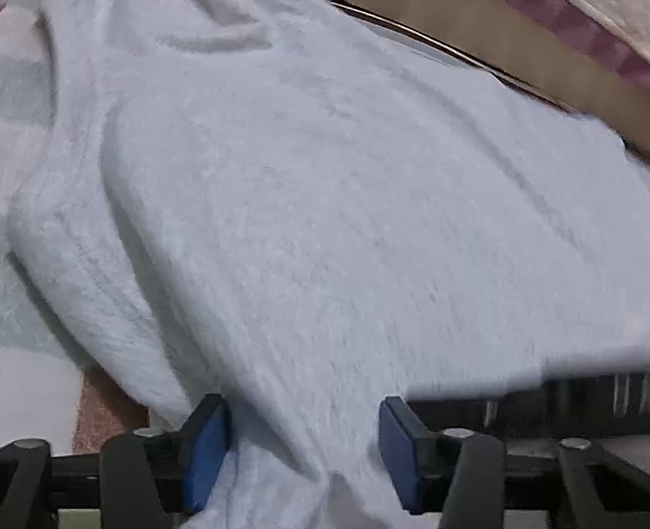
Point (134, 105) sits 296 mm from the camera.
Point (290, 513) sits 169 mm from the camera.
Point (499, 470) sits 86 mm from the camera.
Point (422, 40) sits 569 mm from the camera.
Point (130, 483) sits 79 mm from the camera.
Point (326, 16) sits 436 mm from the camera.
